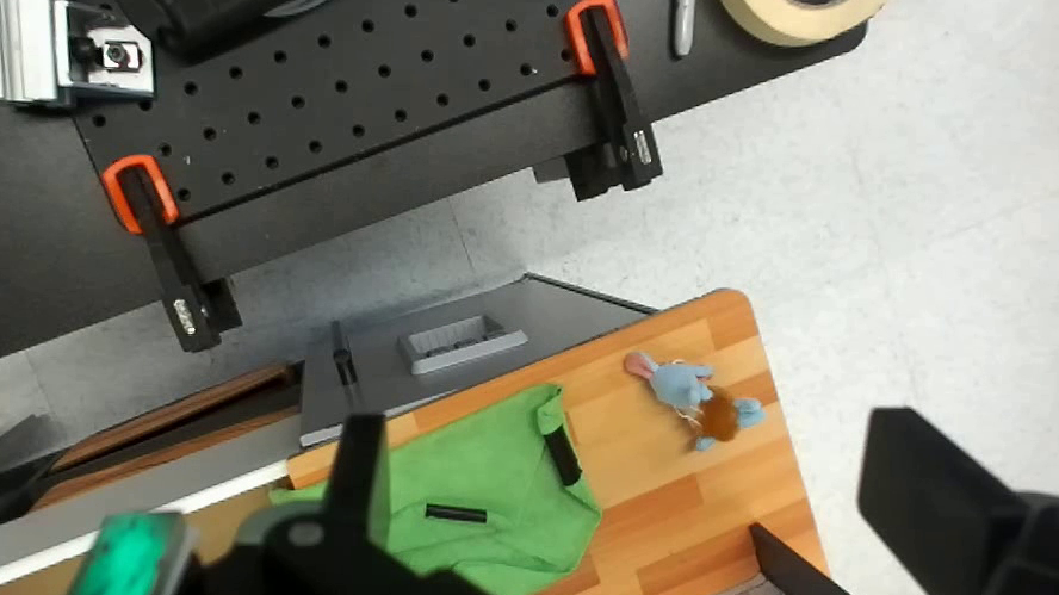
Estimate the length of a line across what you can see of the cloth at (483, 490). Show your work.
True span ≈ 14.8 cm
Endpoints: (453, 423), (529, 594)
Apparent span = √((529 - 453)² + (594 - 423)²) = 187 px
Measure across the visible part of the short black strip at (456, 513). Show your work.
True span ≈ 4.8 cm
Endpoints: (426, 510), (487, 517)
Apparent span = √((487 - 426)² + (517 - 510)²) = 61 px
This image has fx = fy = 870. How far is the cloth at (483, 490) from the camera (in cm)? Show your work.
Depth = focal length · true span / apparent span = 870 · 14.8 / 187 = 68.9 cm
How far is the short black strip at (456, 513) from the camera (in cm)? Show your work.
Depth = focal length · true span / apparent span = 870 · 4.8 / 61 = 68.5 cm
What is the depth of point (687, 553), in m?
0.72
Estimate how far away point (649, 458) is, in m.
0.71
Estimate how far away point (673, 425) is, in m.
0.70
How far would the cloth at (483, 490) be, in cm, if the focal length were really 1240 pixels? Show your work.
Depth = focal length · true span / apparent span = 1240 · 14.8 / 187 = 98.1 cm
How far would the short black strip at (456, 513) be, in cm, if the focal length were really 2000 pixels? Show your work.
Depth = focal length · true span / apparent span = 2000 · 4.8 / 61 = 157.4 cm
